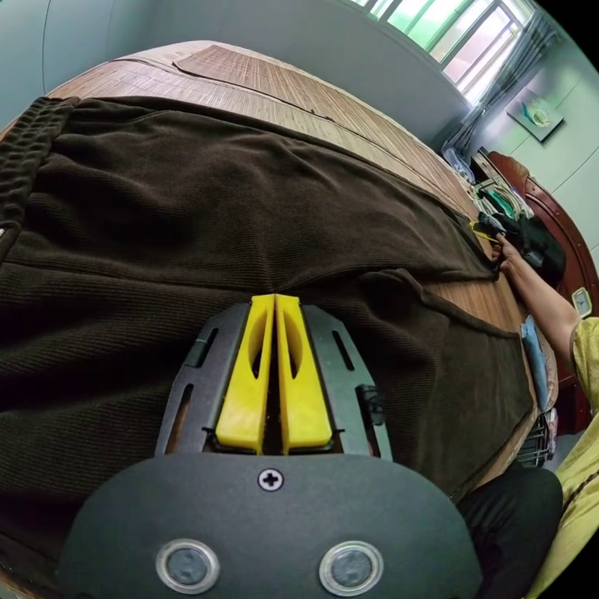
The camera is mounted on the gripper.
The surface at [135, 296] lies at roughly 10 centimetres from the camera.
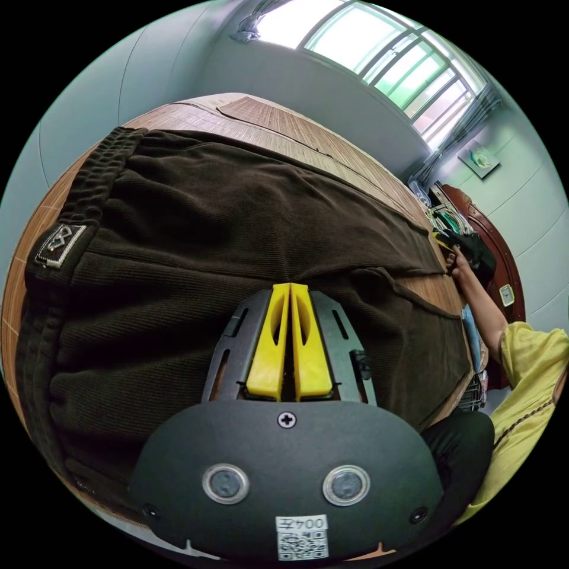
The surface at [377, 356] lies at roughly 16 centimetres from the camera.
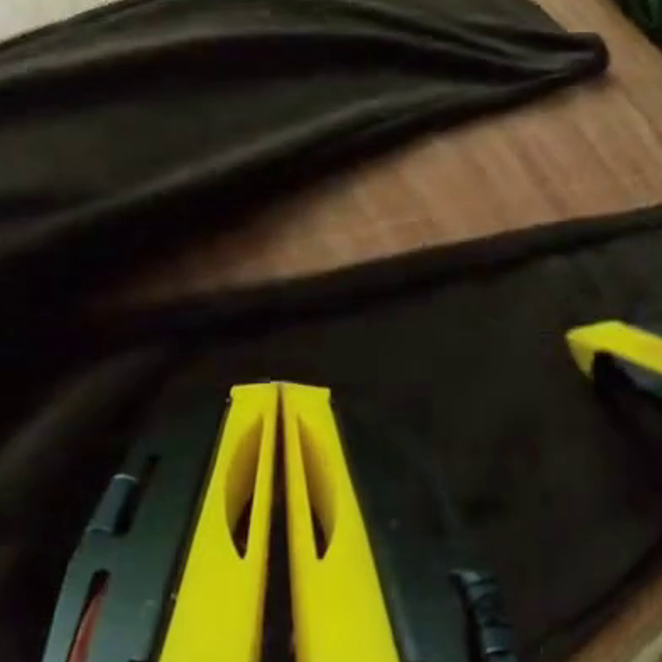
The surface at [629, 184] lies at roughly 38 centimetres from the camera.
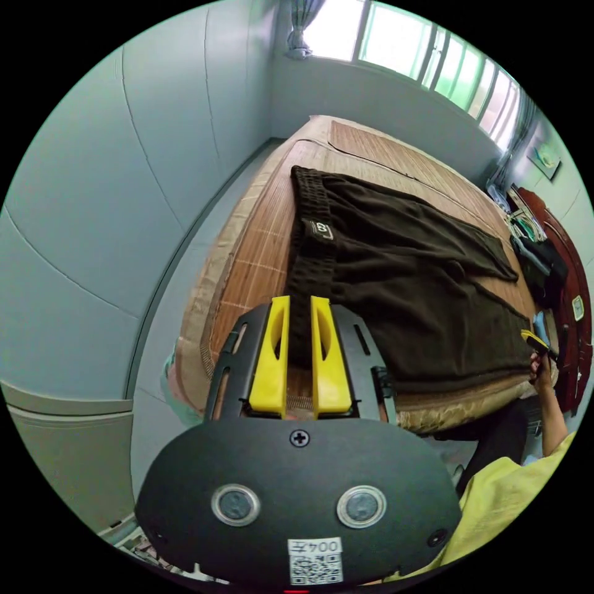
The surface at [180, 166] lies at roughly 57 centimetres from the camera.
